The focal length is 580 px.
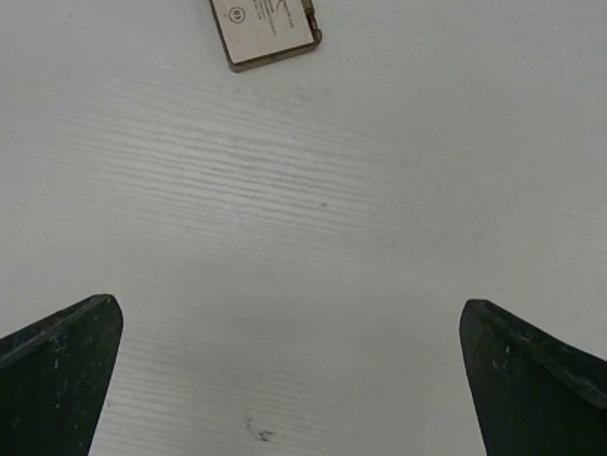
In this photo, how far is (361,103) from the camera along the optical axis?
0.32 metres

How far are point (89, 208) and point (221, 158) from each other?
2.90 inches

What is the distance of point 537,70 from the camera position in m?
0.33

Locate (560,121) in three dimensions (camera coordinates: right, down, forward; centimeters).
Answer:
(14.9, -6.2, 33.4)

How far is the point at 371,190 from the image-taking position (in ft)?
1.05

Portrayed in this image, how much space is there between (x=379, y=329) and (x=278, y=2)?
0.18m

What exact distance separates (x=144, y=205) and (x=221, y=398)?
0.11m

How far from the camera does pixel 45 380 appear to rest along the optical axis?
10.8cm

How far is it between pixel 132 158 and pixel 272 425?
161 millimetres

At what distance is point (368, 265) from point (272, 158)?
3.09 inches

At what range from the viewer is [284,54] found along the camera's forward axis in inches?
12.25

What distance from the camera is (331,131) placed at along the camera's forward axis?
1.047 feet

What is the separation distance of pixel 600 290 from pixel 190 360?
238 mm

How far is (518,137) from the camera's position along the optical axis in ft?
1.09

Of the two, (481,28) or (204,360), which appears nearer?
(204,360)

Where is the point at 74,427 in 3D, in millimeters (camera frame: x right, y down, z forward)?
(-49, 42, 122)

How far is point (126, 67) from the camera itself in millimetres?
308

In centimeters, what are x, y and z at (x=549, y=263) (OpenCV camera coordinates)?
(14.2, 2.1, 33.2)

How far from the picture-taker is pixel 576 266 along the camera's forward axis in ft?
1.09

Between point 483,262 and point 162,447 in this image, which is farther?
point 483,262

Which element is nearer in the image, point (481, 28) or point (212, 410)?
point (212, 410)
